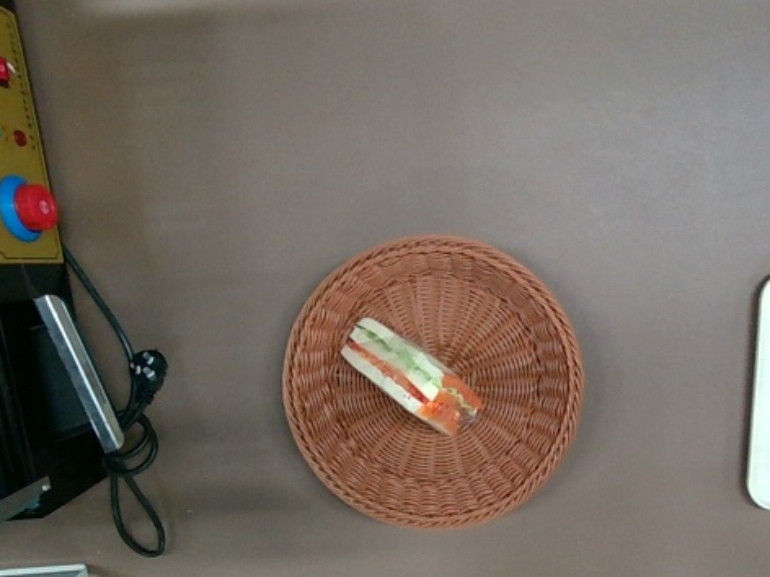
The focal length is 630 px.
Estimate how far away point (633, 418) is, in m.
0.69
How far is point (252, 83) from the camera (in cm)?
61.8
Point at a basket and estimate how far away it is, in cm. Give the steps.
Location: (501, 453)
Endpoints: (283, 382), (583, 382)
Apparent span = 583 - 283 = 300 px
True span ≈ 29.4 cm
Depth = focal length * true span / apparent span = 630 * 29.4 / 300 = 61.7 cm
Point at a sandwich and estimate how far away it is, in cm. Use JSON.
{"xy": [415, 375], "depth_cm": 56.1}
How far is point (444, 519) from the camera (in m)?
0.65
